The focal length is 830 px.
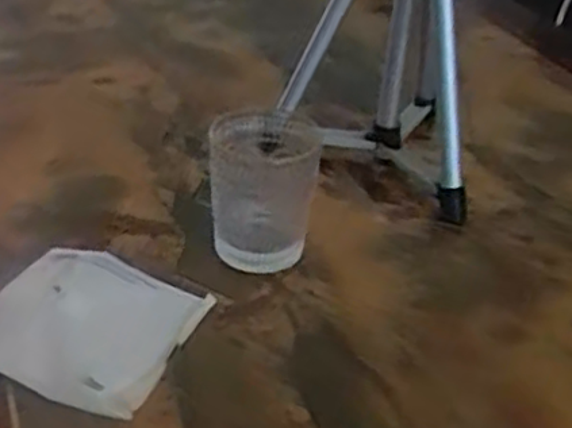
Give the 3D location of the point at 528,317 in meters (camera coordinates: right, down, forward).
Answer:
(0.168, 0.072, 0.582)

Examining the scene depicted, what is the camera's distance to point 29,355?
467mm

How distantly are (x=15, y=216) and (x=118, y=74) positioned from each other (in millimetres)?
267

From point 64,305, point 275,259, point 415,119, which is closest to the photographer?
point 64,305

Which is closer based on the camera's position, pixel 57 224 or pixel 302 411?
pixel 302 411

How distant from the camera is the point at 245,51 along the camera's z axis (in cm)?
90.7

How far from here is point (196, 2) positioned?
101.9 centimetres

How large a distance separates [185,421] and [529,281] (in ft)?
0.926

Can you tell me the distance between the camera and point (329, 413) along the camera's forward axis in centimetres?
48.9

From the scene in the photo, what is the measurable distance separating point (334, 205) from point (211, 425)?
243 mm

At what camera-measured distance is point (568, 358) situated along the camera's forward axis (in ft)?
1.804

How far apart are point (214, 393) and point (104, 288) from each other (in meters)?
0.090

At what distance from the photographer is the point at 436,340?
0.552 metres

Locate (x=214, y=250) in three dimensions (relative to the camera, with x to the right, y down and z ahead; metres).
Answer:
(-0.052, 0.026, 0.595)

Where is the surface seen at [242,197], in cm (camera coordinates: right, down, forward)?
(-2.9, -1.1, 56.3)

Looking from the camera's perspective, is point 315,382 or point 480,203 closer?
point 315,382

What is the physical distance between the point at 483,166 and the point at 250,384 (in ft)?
1.045

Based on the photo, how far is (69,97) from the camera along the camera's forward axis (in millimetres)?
816

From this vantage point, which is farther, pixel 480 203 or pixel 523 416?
pixel 480 203

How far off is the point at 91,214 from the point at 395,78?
0.956ft

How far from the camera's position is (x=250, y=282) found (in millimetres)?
580

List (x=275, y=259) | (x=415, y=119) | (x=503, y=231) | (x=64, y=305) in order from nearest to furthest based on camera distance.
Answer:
(x=64, y=305) < (x=275, y=259) < (x=503, y=231) < (x=415, y=119)

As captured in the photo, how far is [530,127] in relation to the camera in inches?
31.43
